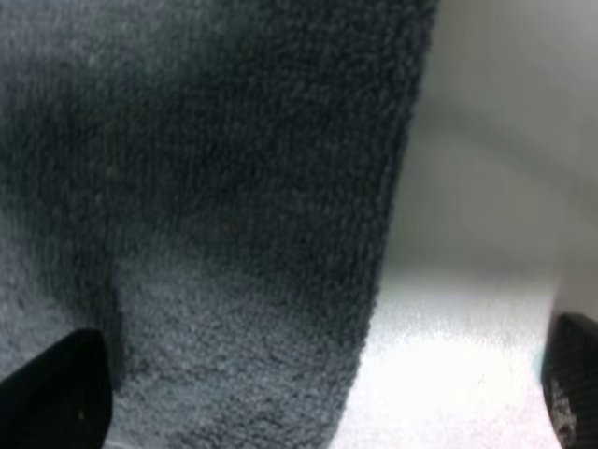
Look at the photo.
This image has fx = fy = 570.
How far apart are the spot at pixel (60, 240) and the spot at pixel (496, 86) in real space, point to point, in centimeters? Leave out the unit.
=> 9.1
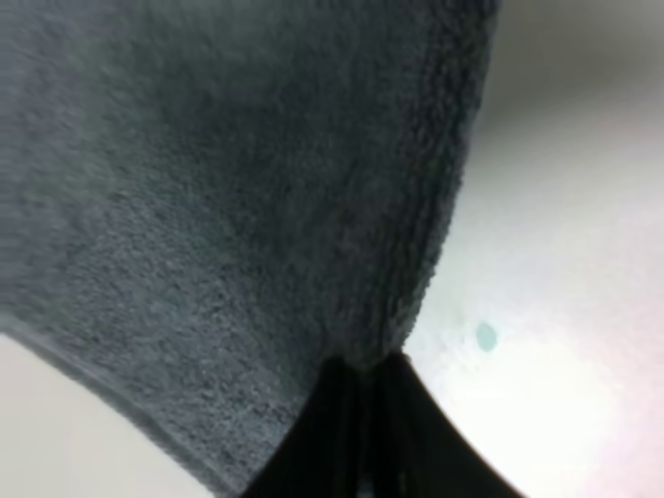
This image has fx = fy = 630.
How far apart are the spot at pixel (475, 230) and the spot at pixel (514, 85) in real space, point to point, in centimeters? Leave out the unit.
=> 4.4
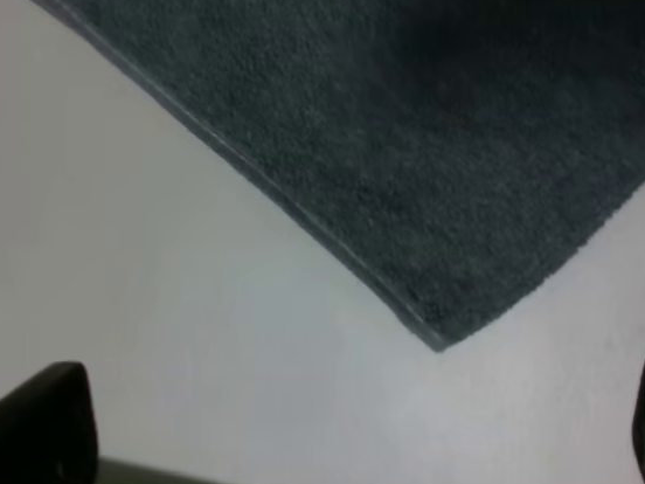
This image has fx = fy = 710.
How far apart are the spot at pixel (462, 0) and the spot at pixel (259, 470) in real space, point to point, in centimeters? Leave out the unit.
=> 17.5
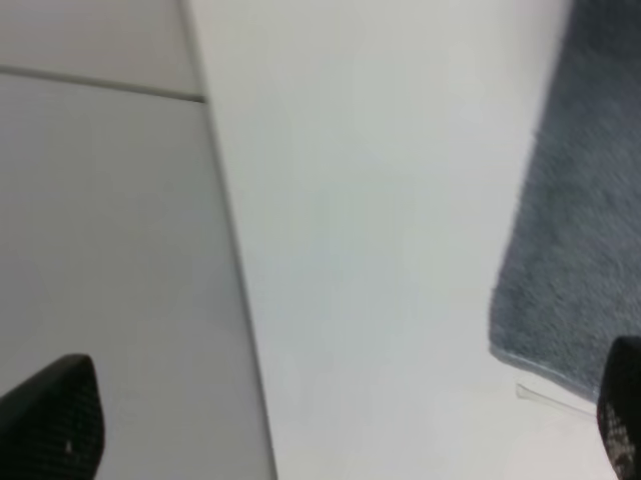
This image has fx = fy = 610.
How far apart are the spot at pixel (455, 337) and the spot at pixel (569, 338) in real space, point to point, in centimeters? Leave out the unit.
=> 4.9
